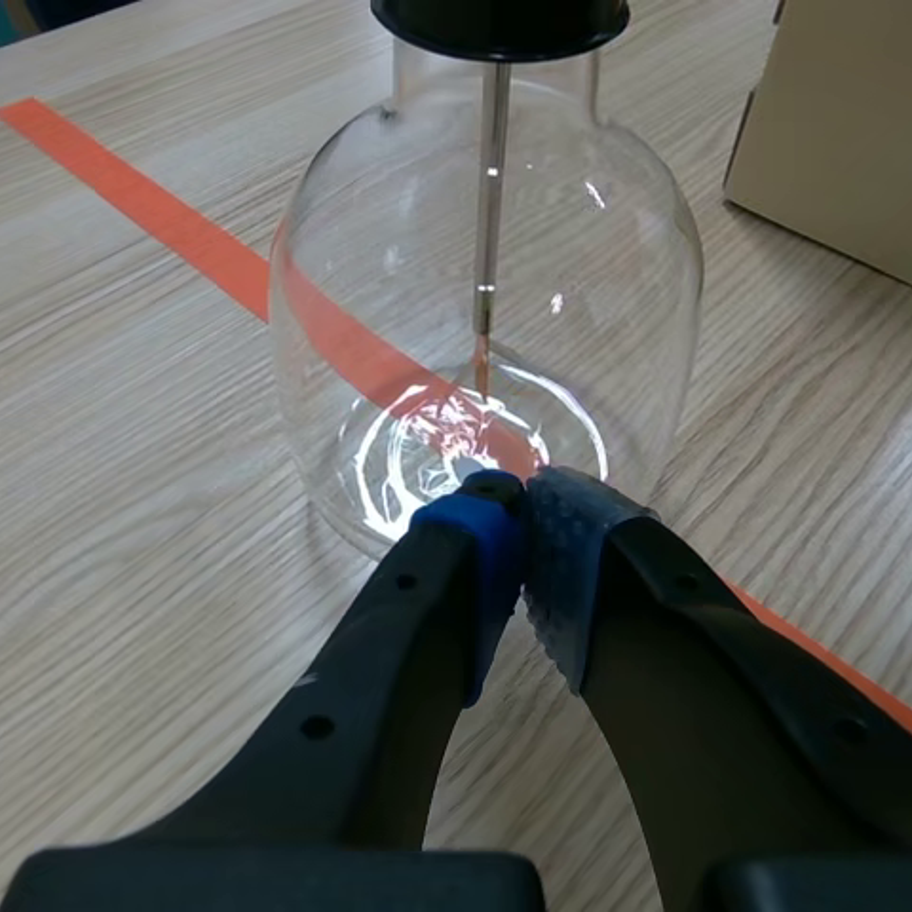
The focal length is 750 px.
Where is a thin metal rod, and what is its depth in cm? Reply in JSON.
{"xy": [494, 90], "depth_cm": 11.0}
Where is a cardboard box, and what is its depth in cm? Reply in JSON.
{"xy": [905, 128], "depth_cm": 22.4}
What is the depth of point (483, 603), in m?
0.109
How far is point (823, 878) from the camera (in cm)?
4.5
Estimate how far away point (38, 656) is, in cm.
17.2
